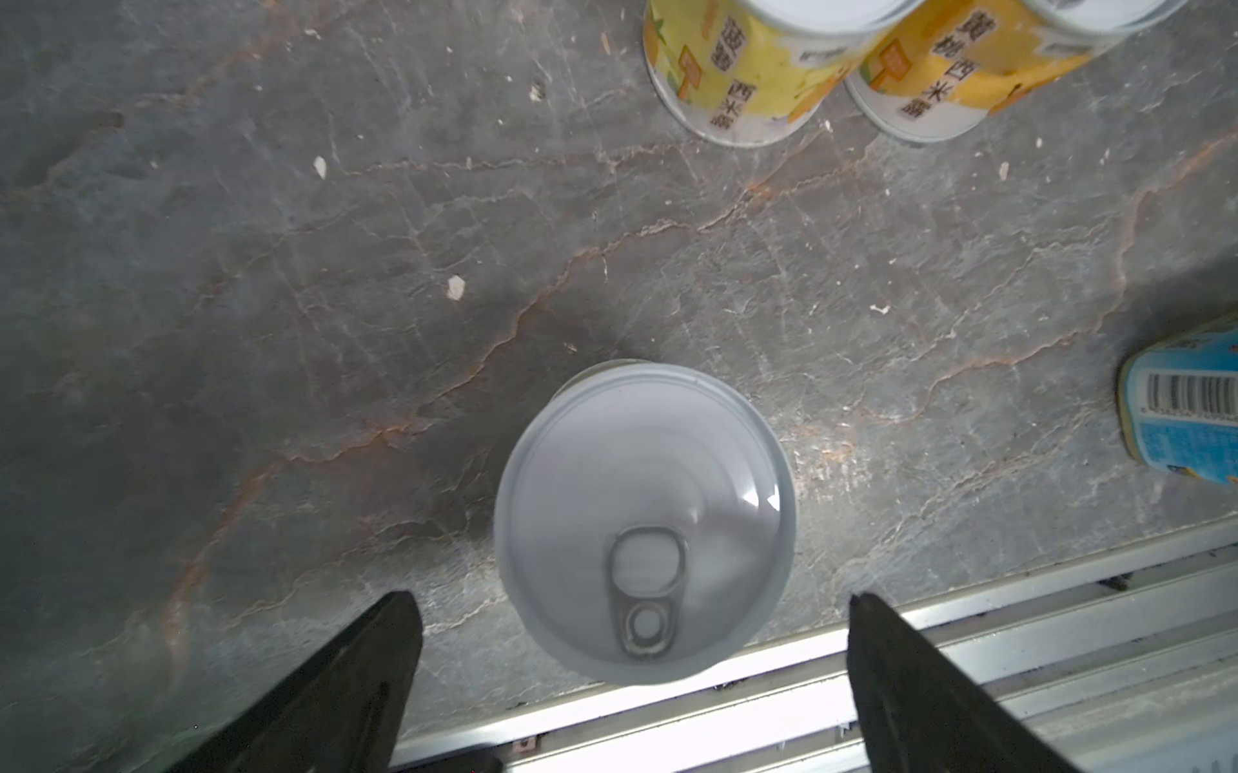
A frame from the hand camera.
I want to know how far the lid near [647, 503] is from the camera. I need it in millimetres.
113 millimetres.

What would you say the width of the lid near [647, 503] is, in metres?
0.078 metres.

